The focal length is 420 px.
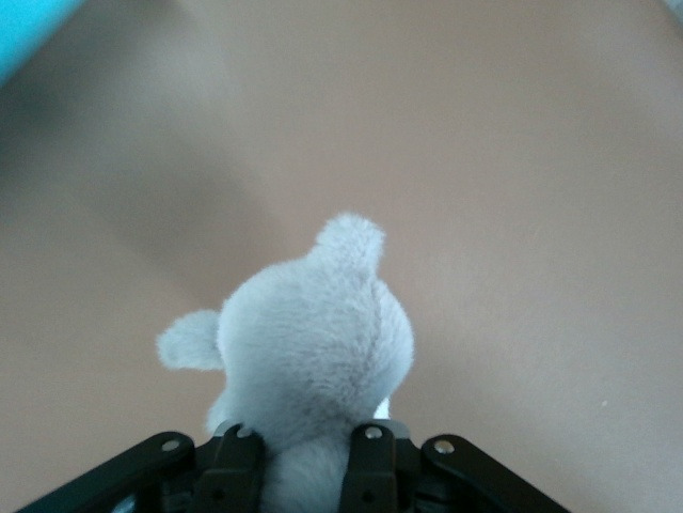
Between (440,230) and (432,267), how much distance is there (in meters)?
0.031

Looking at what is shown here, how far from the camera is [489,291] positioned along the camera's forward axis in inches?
13.45

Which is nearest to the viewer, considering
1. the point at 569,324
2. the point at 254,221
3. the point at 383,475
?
the point at 383,475

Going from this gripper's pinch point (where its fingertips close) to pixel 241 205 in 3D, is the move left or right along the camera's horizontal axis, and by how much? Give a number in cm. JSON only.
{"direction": "left", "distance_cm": 7.0}

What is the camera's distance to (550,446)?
362mm

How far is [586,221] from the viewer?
34.0 centimetres

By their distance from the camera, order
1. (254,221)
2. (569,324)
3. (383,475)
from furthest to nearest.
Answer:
(569,324)
(254,221)
(383,475)

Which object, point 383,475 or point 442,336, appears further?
point 442,336

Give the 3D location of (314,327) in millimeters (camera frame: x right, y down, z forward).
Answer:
(-9, 20, 125)

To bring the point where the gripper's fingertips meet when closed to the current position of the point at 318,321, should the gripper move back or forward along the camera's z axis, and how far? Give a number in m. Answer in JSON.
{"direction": "back", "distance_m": 0.038}

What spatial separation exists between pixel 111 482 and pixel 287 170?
0.840ft

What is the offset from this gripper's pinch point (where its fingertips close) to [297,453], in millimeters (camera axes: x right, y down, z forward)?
(-2, -11, -54)

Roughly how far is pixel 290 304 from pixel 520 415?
1.009 ft

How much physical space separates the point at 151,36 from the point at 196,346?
248mm

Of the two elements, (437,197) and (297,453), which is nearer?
(297,453)

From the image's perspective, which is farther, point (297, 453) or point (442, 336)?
point (442, 336)

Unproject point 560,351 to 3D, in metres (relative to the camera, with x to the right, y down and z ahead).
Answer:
(0.185, 0.077, 0.352)

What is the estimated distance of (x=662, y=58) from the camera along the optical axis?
328 millimetres

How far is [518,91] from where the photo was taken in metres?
0.324

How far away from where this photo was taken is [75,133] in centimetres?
30.8

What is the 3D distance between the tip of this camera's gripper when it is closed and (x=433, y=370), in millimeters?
203

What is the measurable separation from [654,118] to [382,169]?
0.744 ft

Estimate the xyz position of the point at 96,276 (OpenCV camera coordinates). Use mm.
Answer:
(-194, 12, 321)

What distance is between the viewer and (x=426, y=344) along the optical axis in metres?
0.344

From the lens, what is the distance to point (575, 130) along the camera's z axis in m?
0.330

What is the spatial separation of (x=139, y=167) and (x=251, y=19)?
13.9cm

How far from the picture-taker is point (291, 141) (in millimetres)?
318
